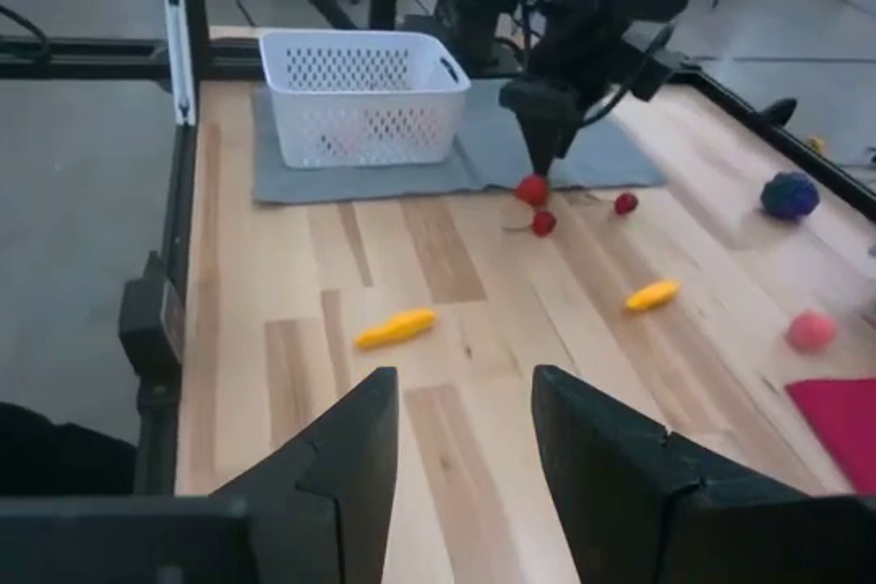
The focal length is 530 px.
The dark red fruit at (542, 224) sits 40.2 cm from the gripper's fingertips.
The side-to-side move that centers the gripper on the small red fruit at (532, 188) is 10.3 cm to the right.
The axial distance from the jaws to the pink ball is 28.9 cm.
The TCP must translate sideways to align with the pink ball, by 30.9 cm to the right.
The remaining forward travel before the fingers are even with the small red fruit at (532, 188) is 42.9 cm.
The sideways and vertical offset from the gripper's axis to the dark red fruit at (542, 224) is 10.5 cm to the right and 5.4 cm down.
